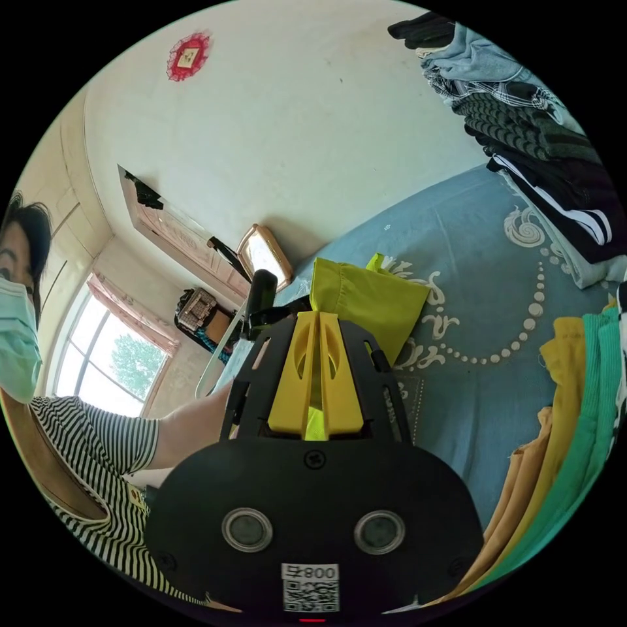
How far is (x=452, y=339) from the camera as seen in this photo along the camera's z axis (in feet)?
0.716

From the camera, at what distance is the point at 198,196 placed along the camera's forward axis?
0.875 metres

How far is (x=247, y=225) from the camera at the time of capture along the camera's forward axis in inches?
38.62

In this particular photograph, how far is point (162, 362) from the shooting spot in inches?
97.91

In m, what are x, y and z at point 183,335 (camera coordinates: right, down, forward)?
(-2.329, 0.307, 2.715)

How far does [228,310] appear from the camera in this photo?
2650mm

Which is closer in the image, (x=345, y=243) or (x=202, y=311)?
(x=345, y=243)

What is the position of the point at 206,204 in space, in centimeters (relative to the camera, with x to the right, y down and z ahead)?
(-70.7, -72.4, 91.3)

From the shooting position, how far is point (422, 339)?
260mm

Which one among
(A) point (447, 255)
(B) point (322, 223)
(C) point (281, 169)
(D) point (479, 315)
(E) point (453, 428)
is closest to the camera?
(E) point (453, 428)

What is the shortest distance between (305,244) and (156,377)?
3.384 metres

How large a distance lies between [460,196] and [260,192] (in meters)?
0.827

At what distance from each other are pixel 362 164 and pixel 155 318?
3534mm

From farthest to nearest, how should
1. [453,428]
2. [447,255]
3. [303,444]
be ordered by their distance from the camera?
[447,255] > [453,428] > [303,444]

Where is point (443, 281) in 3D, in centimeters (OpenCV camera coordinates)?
(22.7, -6.5, 27.8)

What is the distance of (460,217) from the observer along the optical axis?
0.982 feet

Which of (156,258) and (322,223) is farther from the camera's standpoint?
(156,258)

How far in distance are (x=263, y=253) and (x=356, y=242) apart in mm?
614

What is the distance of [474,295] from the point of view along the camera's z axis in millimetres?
218

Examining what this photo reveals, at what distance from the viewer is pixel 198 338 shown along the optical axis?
242.4 centimetres

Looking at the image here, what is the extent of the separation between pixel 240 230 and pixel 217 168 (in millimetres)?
423

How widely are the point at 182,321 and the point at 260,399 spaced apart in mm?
2718

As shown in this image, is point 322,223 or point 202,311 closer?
point 322,223
